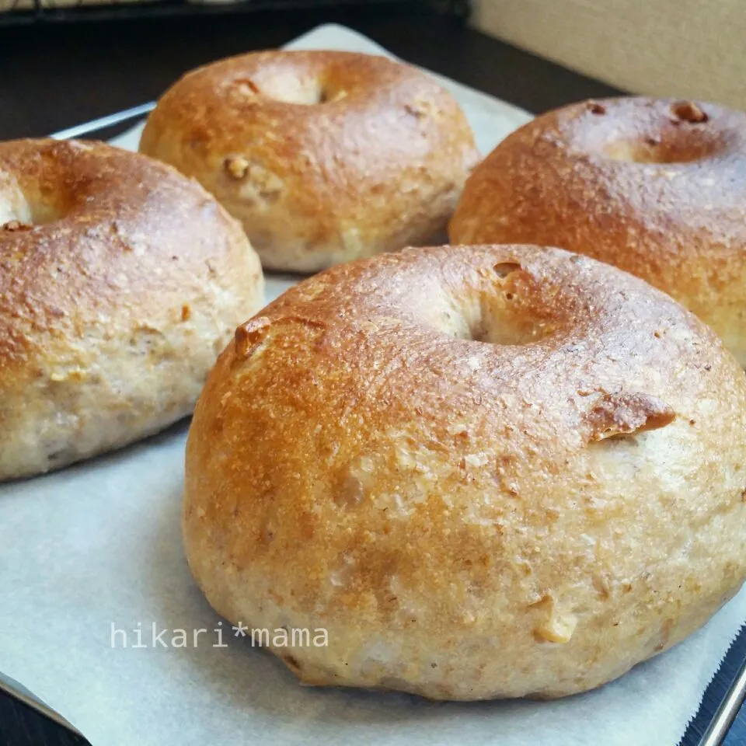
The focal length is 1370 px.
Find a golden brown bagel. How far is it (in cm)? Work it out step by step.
Location: (317, 151)
Edge pixels: (147, 123), (466, 175)
Size in pixels = √((466 - 147)² + (175 - 123)²) = 323 px
Actual size ≈ 9.8 cm
Depth = focal length · actual size / size in pixels = 1370 · 9.8 / 323 = 41.6 cm
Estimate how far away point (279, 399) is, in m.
0.297
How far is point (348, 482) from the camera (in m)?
0.283
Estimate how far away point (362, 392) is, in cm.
29.1
